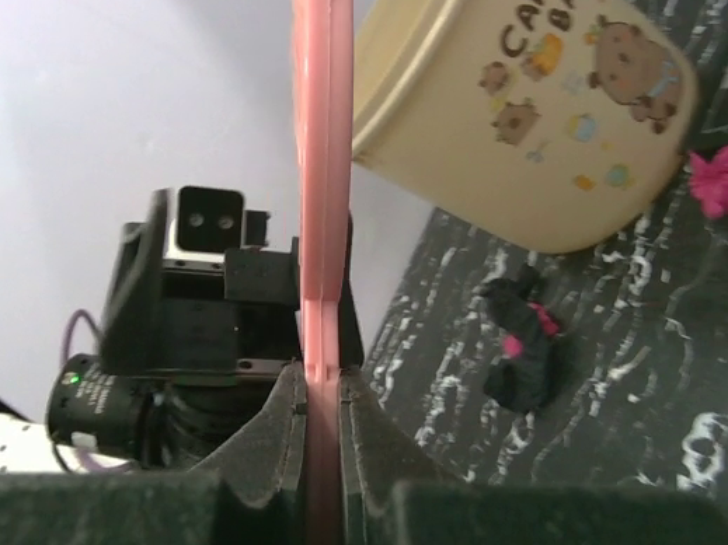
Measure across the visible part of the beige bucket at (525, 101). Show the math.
Real size ≈ 31.0 cm
Opposite edges: (371, 10), (674, 171)
Apparent size = √((674 - 371)² + (171 - 10)²) = 343 px
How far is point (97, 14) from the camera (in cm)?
69.5
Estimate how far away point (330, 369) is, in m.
0.127
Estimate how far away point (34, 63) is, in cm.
66.8
